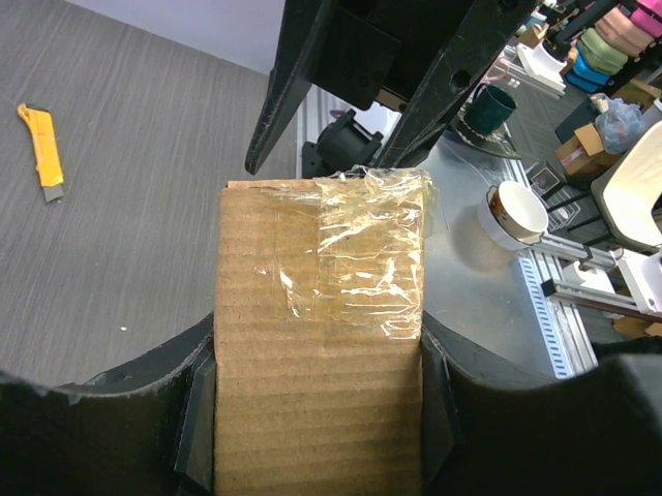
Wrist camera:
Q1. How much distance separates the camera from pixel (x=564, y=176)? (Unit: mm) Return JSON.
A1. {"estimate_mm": 2976}

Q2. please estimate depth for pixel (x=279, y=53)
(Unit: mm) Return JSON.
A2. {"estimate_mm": 181}

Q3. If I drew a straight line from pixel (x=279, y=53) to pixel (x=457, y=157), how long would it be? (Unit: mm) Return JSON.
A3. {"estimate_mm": 774}

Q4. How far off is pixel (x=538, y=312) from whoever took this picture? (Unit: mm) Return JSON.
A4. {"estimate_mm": 733}

